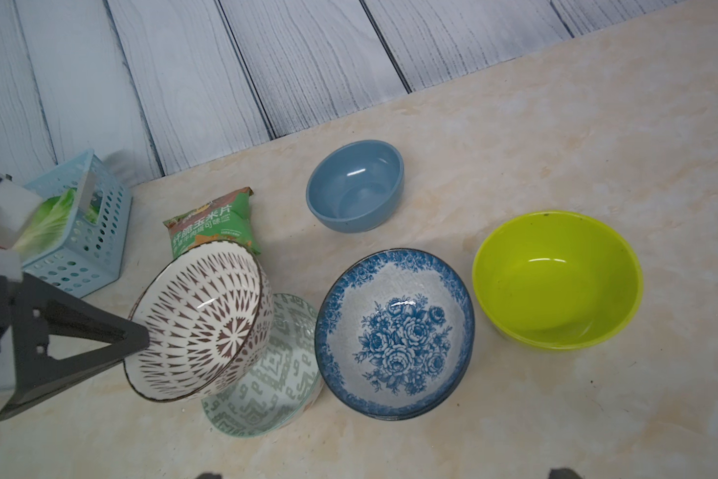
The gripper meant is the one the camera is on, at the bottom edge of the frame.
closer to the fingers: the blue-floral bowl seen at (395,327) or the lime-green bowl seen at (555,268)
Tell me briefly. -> Should be the blue-floral bowl.
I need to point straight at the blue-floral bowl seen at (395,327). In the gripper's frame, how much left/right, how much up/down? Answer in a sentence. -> The gripper should go 11 mm right and 64 mm down.
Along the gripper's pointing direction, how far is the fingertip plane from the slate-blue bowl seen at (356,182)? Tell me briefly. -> 350 mm or so.
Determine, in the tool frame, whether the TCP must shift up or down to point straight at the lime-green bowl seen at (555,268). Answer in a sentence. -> In the gripper's own frame, pointing straight at the lime-green bowl seen at (555,268) requires the gripper to move down.
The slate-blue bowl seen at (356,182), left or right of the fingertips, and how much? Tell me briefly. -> Looks like 32 mm left.
